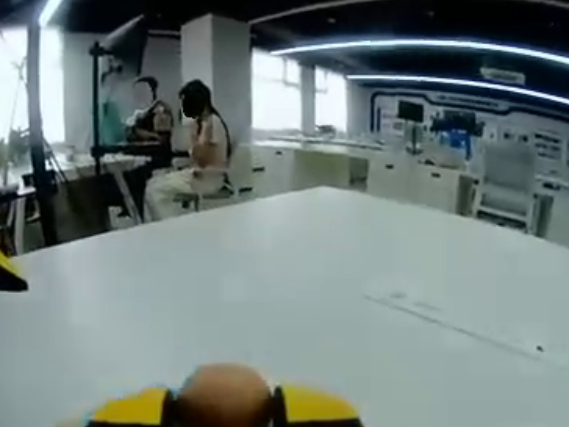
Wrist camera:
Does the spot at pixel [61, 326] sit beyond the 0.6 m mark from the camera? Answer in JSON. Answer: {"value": false}
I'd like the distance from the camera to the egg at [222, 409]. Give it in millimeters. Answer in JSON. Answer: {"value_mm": 94}
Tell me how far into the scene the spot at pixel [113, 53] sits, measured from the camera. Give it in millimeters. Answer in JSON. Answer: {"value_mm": 1470}
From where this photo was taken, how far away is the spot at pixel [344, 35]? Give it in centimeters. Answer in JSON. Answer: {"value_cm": 461.9}
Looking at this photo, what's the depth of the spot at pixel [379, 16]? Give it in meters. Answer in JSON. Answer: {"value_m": 3.773}
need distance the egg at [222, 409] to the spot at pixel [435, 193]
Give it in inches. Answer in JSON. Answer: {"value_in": 98.1}
